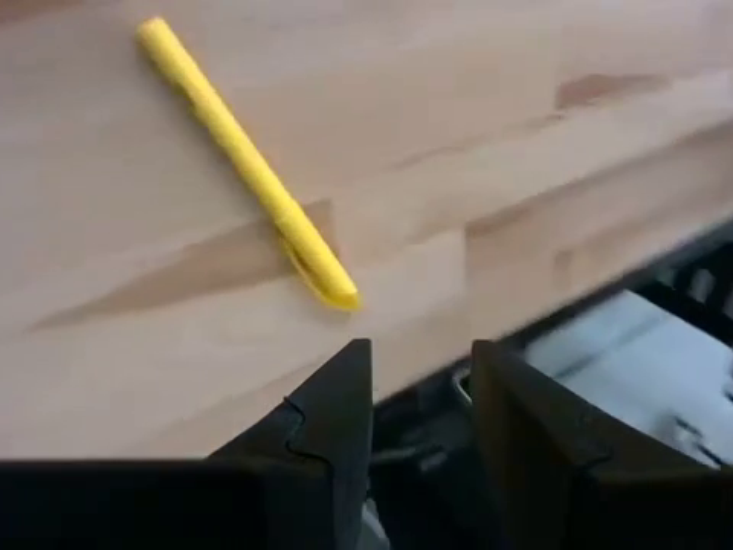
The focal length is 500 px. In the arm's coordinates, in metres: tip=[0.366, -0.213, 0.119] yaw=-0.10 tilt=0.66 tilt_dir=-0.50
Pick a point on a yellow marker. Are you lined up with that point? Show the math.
Yellow marker: pixel (245, 158)
Where the gripper would land if it went straight down: (230, 192)
Offset right in the picture ≈ 0.006 m
Offset up in the picture ≈ 0.014 m
Picture right, in the arm's axes = (cos(yaw), sin(yaw)) = (cos(-0.10), sin(-0.10)) = (0.995, -0.100)
Picture up, in the arm's axes = (-sin(yaw), cos(yaw)) = (0.100, 0.995)
Move = offset right × picture right + offset up × picture up = 0.006 × (0.995, -0.100) + 0.014 × (0.100, 0.995) = (0.007, 0.013) m
Target = tip + move = (0.366, -0.213) + (0.007, 0.013) = (0.373, -0.200) m
Distance to move = √(0.007² + 0.013²) = 0.015 m
Lined up (within 0.02 m)? 0.015 < 0.02, so yes
